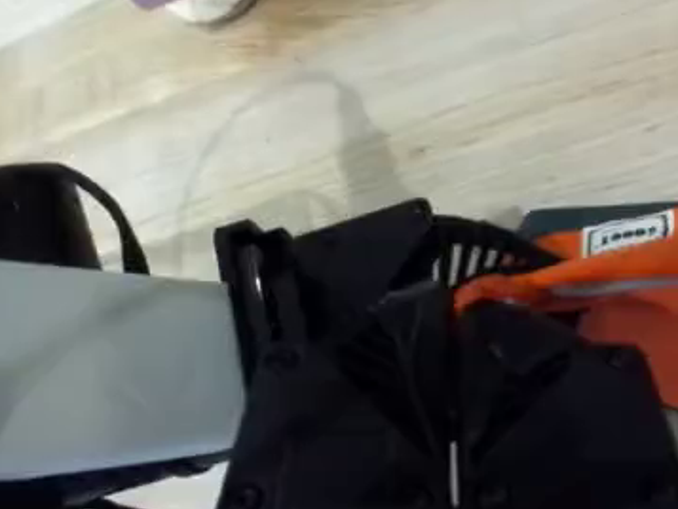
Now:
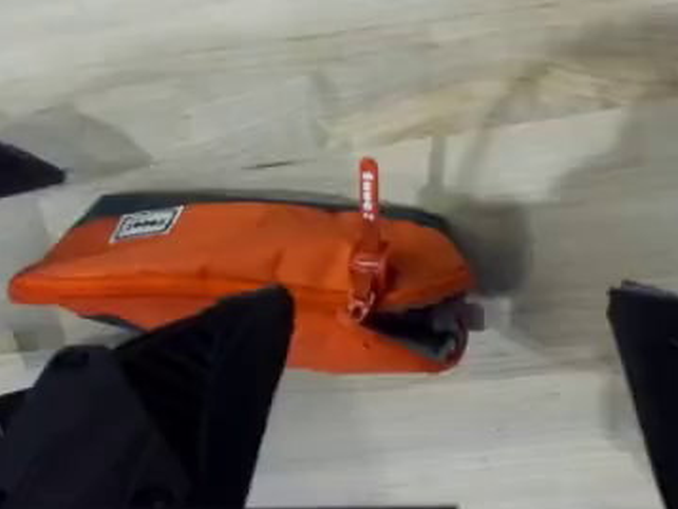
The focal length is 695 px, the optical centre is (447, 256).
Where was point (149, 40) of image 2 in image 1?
[606, 46]
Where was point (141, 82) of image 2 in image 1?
[594, 94]
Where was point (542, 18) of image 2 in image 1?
out of view
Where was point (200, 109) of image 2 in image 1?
[672, 116]
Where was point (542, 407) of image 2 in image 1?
out of view
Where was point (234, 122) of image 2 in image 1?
out of view
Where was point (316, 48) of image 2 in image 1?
out of view
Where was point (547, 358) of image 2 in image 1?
out of view
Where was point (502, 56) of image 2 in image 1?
out of view
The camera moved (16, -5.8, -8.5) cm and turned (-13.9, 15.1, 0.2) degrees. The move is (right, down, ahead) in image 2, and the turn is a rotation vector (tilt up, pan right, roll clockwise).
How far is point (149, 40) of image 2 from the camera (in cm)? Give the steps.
Same point in image 1: (606, 46)
Lens distortion: small
Corrected for the turn = (606, 46) rotated by (13.9, -15.1, -0.2) degrees = (425, -149)
Shift in x = 425 - 149 = 276 px
Pixels from centre = 425 - 447 = -22 px
Depth = (focal length × move right - pixels from centre × move ahead) / shift = (695 × 16 - (-22) × (-8.5)) / 276 = (11120 - 187) / 276 = 10933 / 276 = 39.6 cm
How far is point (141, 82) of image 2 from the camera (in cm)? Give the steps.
Same point in image 1: (594, 94)
Lens distortion: small
Corrected for the turn = (594, 94) rotated by (13.9, -15.1, -0.2) degrees = (412, -94)
Shift in x = 412 - 141 = 271 px
Pixels from centre = 412 - 447 = -35 px
Depth = (focal length × move right - pixels from centre × move ahead) / shift = (695 × 16 - (-35) × (-8.5)) / 271 = (11120 - 297.5) / 271 = 10822.5 / 271 = 39.9 cm
